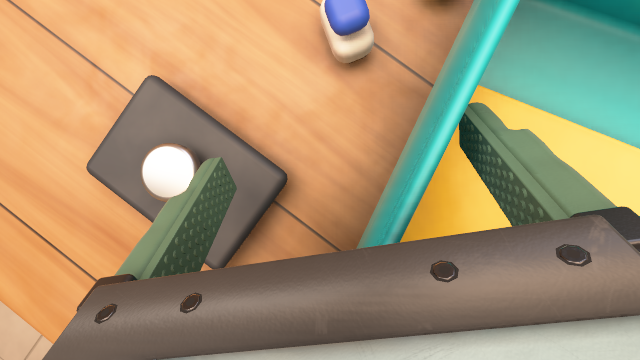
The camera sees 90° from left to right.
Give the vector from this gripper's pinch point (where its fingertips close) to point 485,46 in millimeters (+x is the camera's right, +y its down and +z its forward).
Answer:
(41, -26, -58)

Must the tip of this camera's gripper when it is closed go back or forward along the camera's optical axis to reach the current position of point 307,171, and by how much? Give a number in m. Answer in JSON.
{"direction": "forward", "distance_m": 0.092}

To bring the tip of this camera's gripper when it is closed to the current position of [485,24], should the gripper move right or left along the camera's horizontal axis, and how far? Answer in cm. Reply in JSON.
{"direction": "right", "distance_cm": 4.4}

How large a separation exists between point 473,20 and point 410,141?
6.8 centimetres

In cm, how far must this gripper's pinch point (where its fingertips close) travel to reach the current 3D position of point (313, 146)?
9.3

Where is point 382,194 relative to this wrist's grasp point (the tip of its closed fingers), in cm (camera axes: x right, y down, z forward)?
(3.5, 2.4, 6.8)

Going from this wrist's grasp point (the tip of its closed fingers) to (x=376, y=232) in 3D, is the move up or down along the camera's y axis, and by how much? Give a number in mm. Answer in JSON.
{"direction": "down", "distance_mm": 37}

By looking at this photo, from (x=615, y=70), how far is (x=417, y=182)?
185 millimetres

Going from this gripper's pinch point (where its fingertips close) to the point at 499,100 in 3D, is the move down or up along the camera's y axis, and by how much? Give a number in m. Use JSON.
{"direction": "up", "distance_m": 0.035}

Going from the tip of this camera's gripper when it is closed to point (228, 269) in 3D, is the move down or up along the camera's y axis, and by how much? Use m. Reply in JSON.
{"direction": "down", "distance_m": 0.034}

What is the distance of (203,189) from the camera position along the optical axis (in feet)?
0.44

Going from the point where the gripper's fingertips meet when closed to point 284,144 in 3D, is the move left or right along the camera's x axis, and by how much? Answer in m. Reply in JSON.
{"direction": "left", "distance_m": 0.035}

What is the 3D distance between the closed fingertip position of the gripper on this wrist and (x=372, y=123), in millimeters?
97

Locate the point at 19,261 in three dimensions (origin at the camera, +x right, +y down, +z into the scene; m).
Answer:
(-0.248, 0.067, 0.264)

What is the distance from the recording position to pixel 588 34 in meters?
0.19

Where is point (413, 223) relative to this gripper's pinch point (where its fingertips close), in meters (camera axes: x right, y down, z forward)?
(0.055, 0.043, 0.062)

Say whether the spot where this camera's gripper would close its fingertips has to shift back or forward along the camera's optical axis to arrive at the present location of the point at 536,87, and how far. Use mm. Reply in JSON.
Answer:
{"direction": "forward", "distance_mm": 49}

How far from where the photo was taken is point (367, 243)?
0.16 metres

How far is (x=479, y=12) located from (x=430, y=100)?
52 mm

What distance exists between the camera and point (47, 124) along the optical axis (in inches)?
10.21
